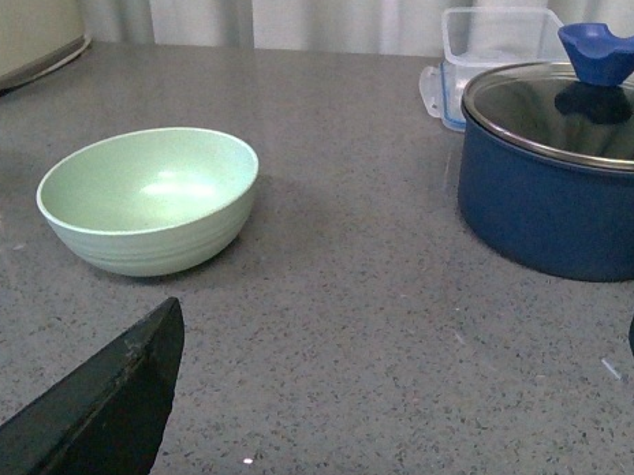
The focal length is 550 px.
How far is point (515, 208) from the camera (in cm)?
34.5
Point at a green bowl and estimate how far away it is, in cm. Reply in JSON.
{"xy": [149, 201], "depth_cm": 40.4}
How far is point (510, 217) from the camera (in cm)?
35.3
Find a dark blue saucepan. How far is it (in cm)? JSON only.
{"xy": [586, 164], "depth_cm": 30.2}
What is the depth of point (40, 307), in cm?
32.6
